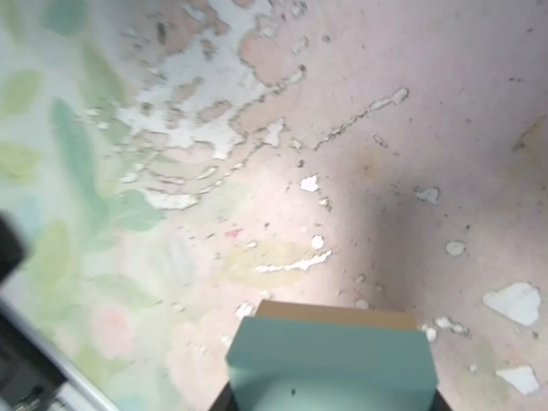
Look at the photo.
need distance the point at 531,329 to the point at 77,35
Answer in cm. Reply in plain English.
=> Just about 22.7 centimeters.
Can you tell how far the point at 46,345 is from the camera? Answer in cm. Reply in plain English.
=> I'd say 25.9 centimeters.
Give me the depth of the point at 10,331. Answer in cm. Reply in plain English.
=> Its depth is about 26.0 centimeters.
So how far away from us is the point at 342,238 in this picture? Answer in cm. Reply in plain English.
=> 14.3 centimeters or so.
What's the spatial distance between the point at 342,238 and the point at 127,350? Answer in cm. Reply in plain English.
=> About 16.2 centimeters apart.
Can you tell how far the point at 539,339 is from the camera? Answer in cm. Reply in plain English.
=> The depth is 12.3 centimeters.
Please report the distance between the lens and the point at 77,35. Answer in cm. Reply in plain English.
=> It's about 16.3 centimeters away.
